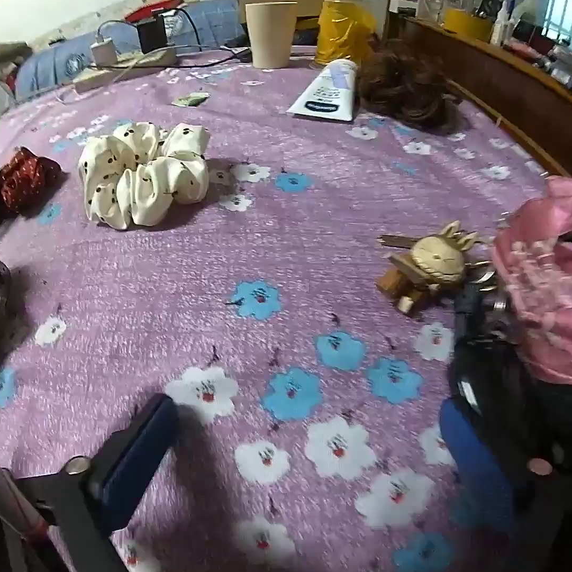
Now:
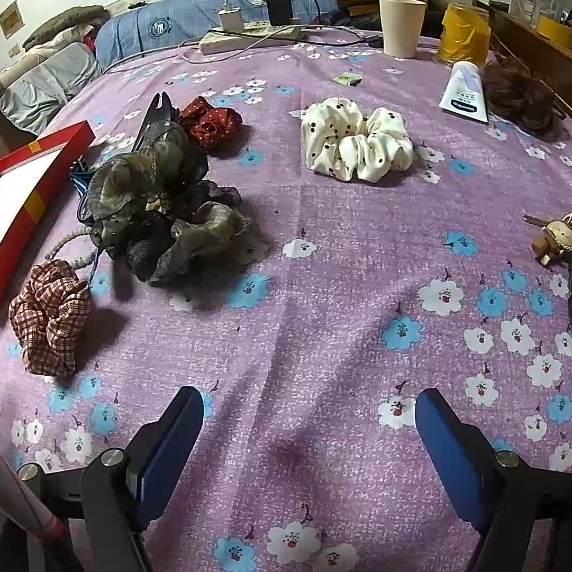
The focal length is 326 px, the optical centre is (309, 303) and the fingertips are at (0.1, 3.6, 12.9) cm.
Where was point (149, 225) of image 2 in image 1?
out of view
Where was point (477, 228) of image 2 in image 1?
[290, 270]
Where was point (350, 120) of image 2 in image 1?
[139, 148]
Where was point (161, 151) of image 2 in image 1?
out of view
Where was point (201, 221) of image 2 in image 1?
out of view
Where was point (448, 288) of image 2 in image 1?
[211, 379]
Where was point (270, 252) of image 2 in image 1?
[26, 337]
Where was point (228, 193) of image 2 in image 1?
out of view
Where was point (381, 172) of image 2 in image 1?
[156, 210]
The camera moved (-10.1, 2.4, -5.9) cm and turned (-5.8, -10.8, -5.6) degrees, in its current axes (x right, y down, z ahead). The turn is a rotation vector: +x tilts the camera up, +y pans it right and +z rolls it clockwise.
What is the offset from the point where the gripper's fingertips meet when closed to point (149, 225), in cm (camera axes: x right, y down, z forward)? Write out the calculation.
Match in image 1: out of view, so can't triangulate
Depth by eye ≈ 16.7 cm
Right of the camera ≈ -9.1 cm
Down from the camera ≈ -4.5 cm
Offset = (right, down, depth) - fingertips = (-9.1, -4.5, 16.7) - (0.1, 3.6, 12.9) = (-9.2, -8.1, 3.8) cm
Is that point where the fingertips would close? no
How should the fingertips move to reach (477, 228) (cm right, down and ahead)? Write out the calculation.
Match in image 1: (290, 270)
Lens distortion: too large to triangulate
Depth by eye ≈ 21.4 cm
Right of the camera ≈ 12.4 cm
Down from the camera ≈ -5.6 cm
Offset = (right, down, depth) - fingertips = (12.4, -5.6, 21.4) - (0.1, 3.6, 12.9) = (12.3, -9.2, 8.5) cm
Is that point where the fingertips would close? no
